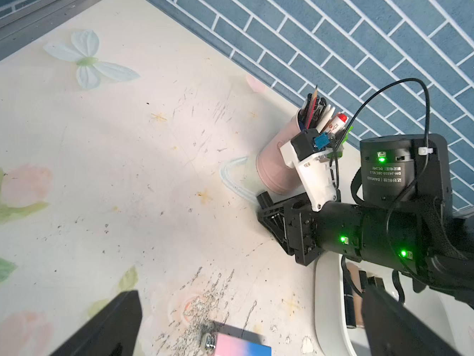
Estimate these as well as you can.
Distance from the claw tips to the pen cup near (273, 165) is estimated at 11.8 inches.
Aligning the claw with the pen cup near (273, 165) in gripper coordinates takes 1.5 inches to the right and 3.9 inches down.
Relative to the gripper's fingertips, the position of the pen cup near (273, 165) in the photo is higher.
